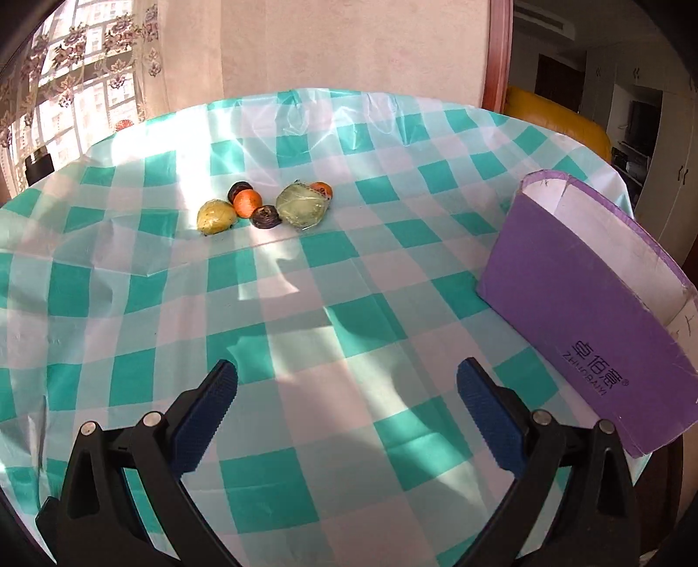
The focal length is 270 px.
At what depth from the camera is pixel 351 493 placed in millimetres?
133

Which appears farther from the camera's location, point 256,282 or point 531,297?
point 256,282

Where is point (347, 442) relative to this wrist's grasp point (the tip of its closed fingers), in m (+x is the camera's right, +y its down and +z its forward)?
(0.000, 0.068, 0.028)

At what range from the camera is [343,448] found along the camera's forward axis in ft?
0.511

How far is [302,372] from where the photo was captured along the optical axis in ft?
0.643

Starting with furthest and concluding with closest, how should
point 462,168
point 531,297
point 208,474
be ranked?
1. point 462,168
2. point 531,297
3. point 208,474

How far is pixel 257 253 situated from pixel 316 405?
18.8 centimetres

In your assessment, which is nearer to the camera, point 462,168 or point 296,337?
point 296,337

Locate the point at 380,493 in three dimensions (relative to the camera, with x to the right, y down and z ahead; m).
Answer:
(0.021, 0.130, 0.133)

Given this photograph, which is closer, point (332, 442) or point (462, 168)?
point (332, 442)

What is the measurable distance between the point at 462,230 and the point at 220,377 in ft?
1.124

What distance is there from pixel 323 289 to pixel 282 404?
0.117 metres

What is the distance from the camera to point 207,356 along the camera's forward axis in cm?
20.0

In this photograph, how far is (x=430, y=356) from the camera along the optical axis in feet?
0.681

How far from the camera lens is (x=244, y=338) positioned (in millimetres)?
215

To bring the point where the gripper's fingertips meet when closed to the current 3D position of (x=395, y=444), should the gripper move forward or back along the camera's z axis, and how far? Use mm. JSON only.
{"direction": "forward", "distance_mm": 27}

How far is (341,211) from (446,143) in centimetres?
24.6

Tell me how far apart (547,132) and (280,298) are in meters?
0.519

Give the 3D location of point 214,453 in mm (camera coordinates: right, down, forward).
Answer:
(-92, 115, 144)

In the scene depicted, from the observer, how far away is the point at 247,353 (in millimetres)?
205

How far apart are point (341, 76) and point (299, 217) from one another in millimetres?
712

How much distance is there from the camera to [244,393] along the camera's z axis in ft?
0.591

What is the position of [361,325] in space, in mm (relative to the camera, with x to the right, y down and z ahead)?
(12, 32, 229)

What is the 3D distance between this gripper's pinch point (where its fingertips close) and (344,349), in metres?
0.082

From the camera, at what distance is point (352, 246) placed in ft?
1.006

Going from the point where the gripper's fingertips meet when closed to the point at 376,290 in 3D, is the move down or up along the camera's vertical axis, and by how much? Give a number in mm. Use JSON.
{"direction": "up", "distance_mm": 32}

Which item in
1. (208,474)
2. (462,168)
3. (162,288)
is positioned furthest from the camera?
(462,168)
